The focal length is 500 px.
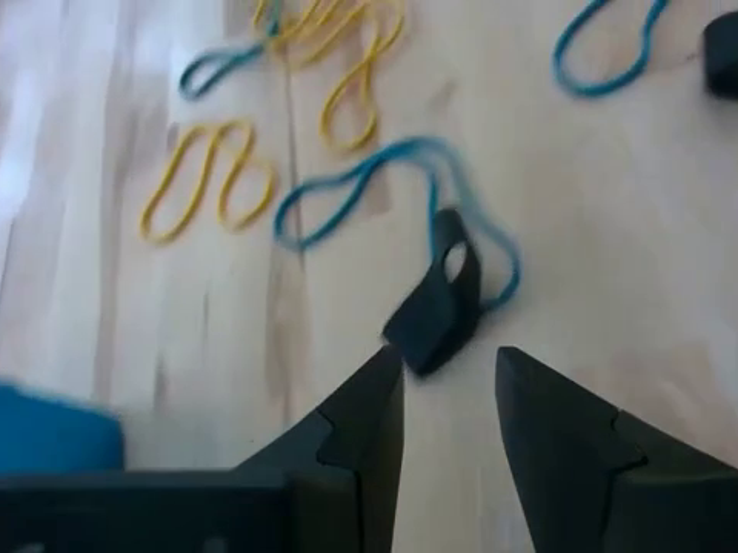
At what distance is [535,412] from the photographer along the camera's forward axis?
0.260 ft

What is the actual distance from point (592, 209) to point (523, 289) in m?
0.035

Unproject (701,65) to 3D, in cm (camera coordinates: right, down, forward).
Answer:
(11.2, -7.1, 15.8)

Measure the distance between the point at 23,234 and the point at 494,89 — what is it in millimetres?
315

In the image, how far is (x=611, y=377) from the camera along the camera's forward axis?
14.3 centimetres

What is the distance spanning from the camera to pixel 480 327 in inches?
6.60

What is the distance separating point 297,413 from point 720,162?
6.65 inches

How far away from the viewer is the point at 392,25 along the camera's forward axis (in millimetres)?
236

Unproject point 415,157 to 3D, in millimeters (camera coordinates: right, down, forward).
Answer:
(20, -49, 205)

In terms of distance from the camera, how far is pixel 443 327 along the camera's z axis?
16.5cm

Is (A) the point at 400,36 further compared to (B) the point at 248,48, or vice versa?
(B) the point at 248,48

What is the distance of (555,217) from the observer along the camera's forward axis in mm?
167

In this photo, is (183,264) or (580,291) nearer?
(580,291)

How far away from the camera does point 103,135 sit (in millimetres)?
334

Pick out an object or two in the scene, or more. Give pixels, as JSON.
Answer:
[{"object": "small black band", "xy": [438, 300]}]

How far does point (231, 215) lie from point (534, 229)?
0.484 feet

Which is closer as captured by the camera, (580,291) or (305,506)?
(305,506)

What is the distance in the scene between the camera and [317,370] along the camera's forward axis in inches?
7.67
